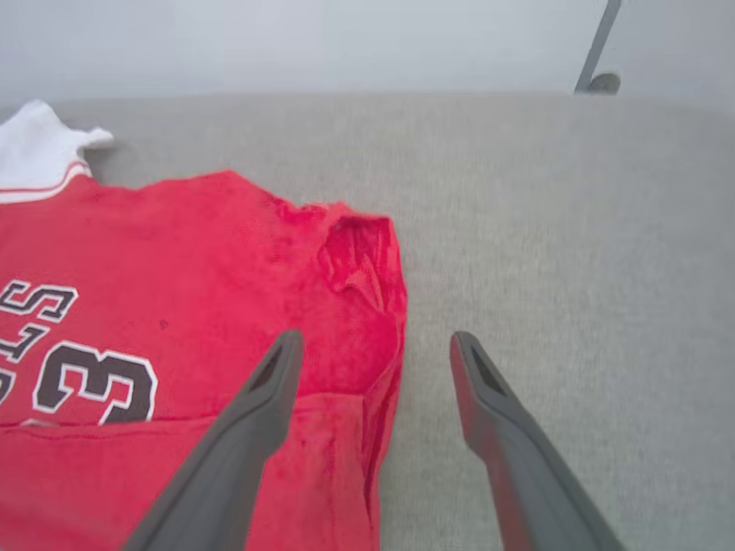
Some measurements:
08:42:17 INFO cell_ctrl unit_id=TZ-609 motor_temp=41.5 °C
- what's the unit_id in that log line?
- TZ-609
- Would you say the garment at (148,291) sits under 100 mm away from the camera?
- No.
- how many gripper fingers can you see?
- There are two gripper fingers in view.
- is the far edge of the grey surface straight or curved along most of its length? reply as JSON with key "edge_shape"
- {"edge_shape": "straight"}
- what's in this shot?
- A rumpled red jersey with black and white lettering lies on a grey surface, with a dark gripper reaching in from below.
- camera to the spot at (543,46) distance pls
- Around 473 mm.
